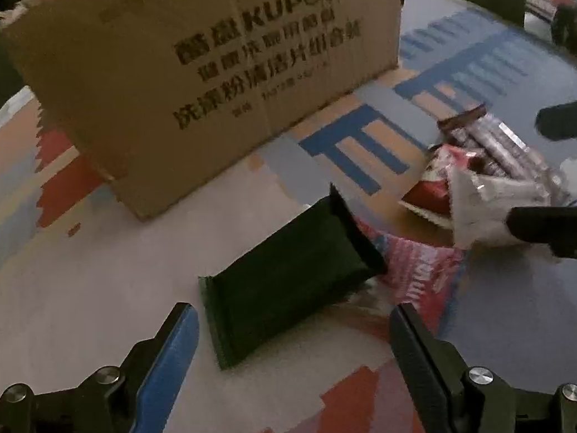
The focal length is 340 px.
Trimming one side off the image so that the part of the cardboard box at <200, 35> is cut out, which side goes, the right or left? left
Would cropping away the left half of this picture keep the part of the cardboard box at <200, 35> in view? no
